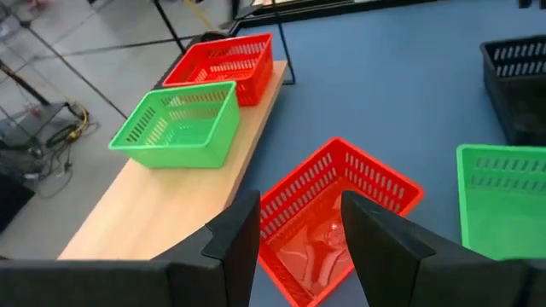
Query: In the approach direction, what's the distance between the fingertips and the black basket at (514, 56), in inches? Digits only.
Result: 11.5
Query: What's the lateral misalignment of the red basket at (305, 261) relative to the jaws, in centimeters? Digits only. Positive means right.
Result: 2.2
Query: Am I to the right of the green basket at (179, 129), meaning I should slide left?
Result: yes
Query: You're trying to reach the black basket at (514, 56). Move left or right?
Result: right
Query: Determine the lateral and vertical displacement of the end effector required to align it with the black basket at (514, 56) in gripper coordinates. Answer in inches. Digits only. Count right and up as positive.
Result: 12.1, 2.2
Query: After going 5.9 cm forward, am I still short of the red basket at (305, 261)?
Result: yes
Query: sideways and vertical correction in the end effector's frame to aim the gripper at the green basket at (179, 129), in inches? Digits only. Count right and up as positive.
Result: -6.3, -2.1
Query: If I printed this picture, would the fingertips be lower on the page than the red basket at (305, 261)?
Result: no
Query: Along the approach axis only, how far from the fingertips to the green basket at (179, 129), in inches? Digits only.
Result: 12.7
